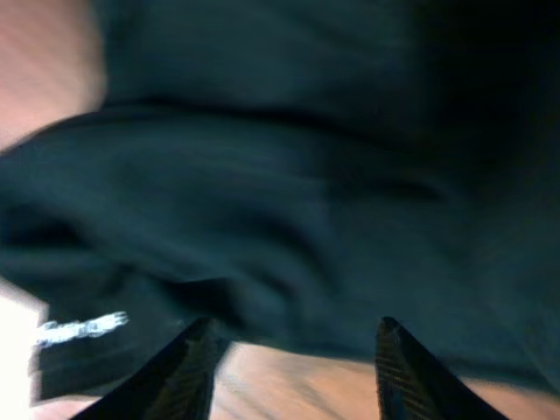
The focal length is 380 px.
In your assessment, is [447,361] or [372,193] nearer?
[372,193]

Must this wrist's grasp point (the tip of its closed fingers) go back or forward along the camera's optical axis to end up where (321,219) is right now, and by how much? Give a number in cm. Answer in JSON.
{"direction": "forward", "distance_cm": 9.7}

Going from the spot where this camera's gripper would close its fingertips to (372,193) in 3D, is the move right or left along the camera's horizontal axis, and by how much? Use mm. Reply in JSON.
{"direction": "right", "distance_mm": 43}

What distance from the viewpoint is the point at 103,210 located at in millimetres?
171

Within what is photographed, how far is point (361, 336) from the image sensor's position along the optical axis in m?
0.205

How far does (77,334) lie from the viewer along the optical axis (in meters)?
0.197

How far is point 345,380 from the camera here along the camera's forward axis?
21.6 cm

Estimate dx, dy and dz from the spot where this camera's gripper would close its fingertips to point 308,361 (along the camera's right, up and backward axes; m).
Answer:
(0.012, -0.051, -0.118)

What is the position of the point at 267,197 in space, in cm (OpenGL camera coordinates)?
(-0.6, 0.6, -18.6)

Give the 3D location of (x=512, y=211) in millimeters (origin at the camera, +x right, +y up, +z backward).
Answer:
(114, -1, -179)

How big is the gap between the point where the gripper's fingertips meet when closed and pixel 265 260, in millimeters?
90

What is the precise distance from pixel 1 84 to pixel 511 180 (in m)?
0.250

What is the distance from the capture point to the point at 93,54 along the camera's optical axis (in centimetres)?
18.4

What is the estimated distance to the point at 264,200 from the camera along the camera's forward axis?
7.31 inches

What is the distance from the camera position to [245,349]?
0.693 ft

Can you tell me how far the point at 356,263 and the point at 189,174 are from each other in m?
0.096

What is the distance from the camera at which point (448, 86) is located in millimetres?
181

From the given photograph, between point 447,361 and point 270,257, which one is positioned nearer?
point 270,257

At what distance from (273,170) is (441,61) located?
0.097 m

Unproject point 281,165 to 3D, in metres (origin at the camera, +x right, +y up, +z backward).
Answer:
(0.001, 0.021, -0.180)

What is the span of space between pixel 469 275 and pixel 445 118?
0.083 meters

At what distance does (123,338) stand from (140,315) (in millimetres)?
18

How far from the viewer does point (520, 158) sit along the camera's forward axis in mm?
176
